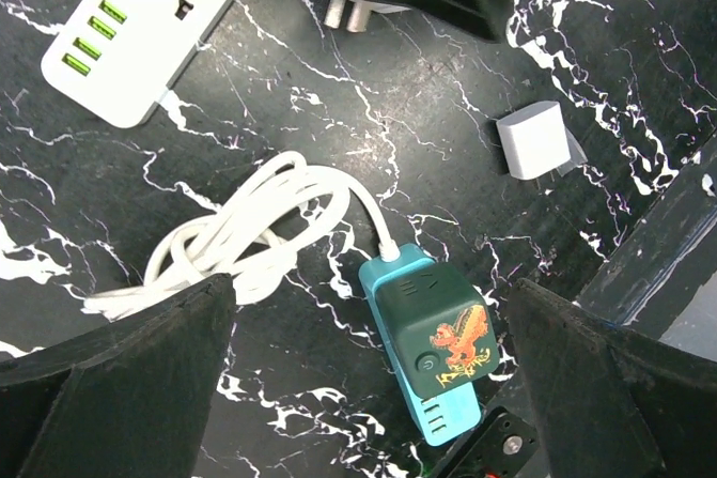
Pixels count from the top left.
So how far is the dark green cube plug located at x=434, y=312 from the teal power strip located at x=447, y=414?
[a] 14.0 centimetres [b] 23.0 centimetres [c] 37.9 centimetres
a
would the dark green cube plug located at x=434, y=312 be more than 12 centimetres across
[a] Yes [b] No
b
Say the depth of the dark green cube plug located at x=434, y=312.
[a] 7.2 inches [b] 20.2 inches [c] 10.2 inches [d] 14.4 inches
c
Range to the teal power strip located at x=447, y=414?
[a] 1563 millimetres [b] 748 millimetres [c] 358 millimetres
c
